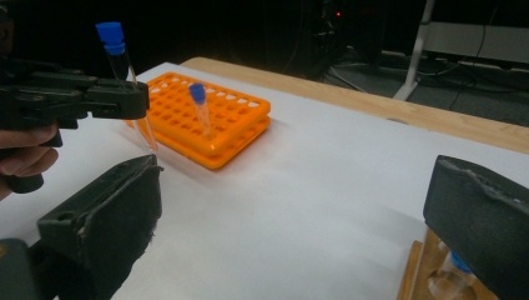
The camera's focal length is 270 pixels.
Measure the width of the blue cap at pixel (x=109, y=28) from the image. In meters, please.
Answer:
0.015 m
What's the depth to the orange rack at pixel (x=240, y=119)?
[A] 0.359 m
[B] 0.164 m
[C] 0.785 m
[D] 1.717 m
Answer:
A
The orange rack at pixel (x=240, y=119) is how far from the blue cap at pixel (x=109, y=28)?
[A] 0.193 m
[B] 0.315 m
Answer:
A
